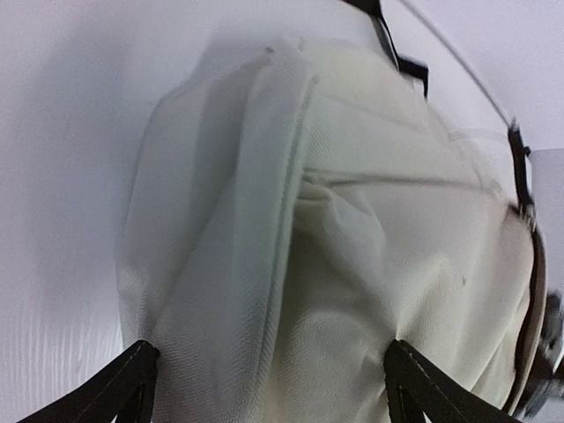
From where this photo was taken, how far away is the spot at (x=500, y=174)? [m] 0.411 metres
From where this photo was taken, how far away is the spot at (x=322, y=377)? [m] 0.095 metres
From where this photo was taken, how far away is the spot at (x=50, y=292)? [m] 0.116 metres
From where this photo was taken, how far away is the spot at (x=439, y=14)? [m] 0.279 metres
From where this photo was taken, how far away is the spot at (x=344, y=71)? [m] 0.184 metres
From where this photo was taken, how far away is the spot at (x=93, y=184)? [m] 0.131 metres
